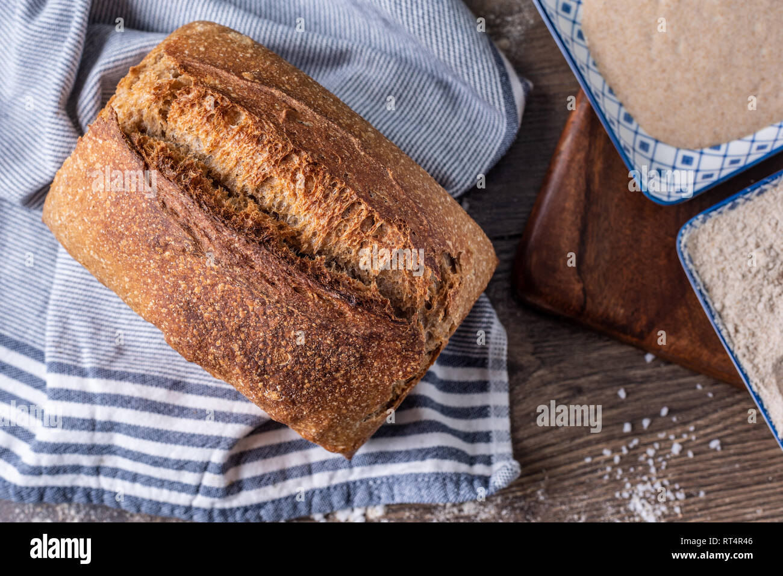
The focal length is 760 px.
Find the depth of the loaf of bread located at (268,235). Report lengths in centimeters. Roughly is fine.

The loaf of bread located at (268,235) sits about 39 cm away.

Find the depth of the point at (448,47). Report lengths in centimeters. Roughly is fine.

The point at (448,47) sits about 48 cm away.

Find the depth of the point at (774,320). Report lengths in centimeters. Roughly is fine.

The point at (774,320) sits about 46 cm away.

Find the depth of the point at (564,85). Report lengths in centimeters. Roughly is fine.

The point at (564,85) sits about 52 cm away.

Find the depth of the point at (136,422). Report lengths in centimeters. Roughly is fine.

The point at (136,422) sits about 49 cm away.

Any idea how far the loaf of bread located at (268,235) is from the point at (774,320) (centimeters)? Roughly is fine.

Around 31 cm.

